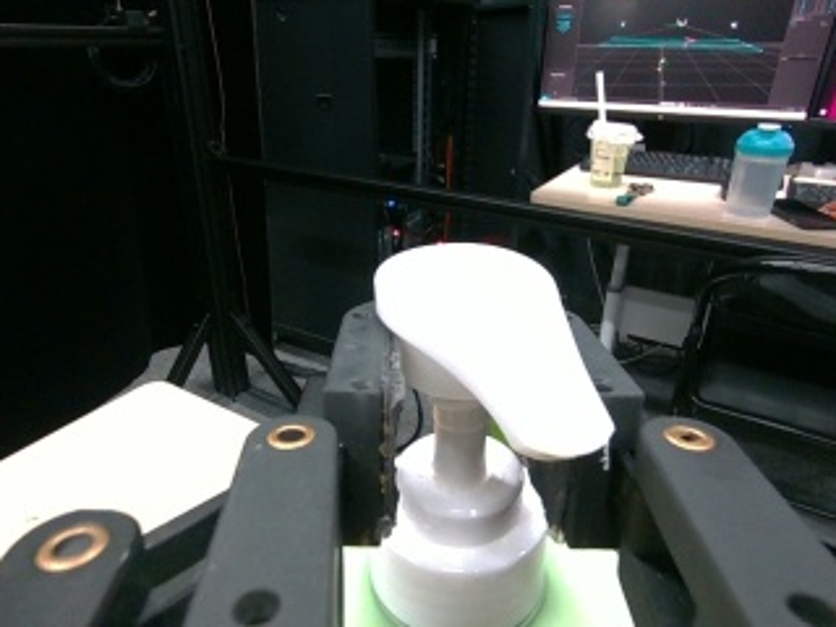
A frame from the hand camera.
Q1. How long is the bottle located at [766, 144] please in centimeters? Leave out the unit.
A1. 15.6

Q2. I want to know how far the bottle located at [766, 144] is from the camera. Use centimeters. Leave out the unit.
A2. 95.4

